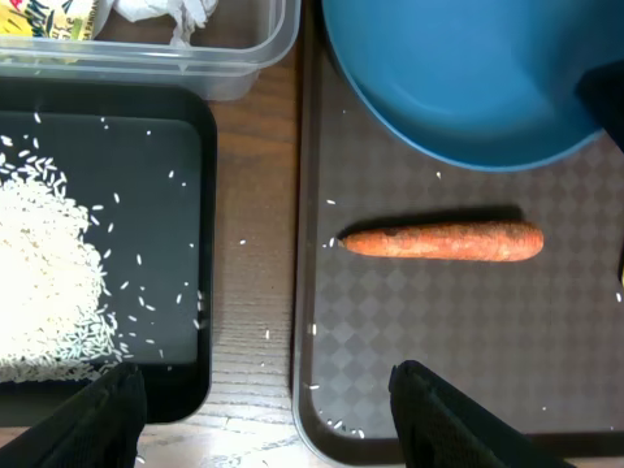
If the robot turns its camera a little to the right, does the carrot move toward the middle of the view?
yes

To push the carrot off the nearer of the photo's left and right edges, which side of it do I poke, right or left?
left

